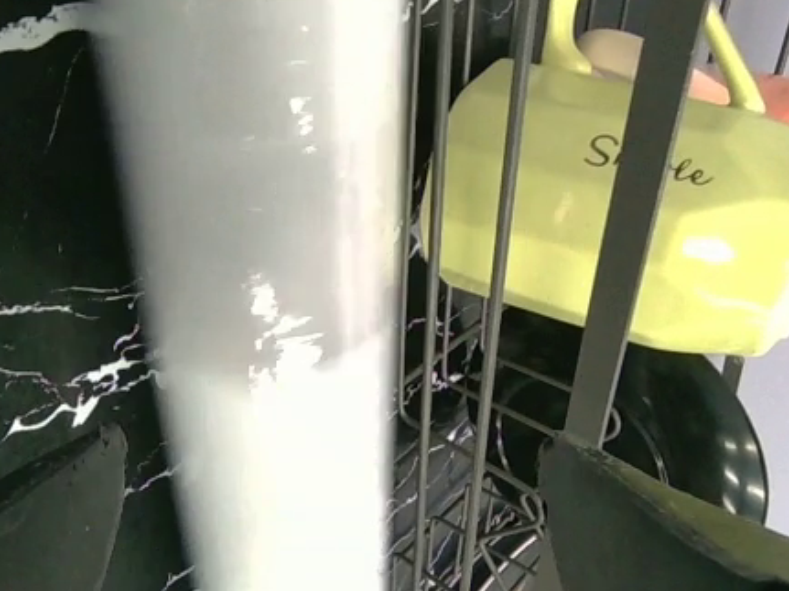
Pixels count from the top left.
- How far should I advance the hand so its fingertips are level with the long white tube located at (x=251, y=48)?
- About 60 mm.
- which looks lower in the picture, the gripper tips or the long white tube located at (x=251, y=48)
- The gripper tips.
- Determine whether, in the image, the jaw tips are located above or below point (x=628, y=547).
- Above.
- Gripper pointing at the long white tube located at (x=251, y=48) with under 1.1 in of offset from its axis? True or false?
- False.
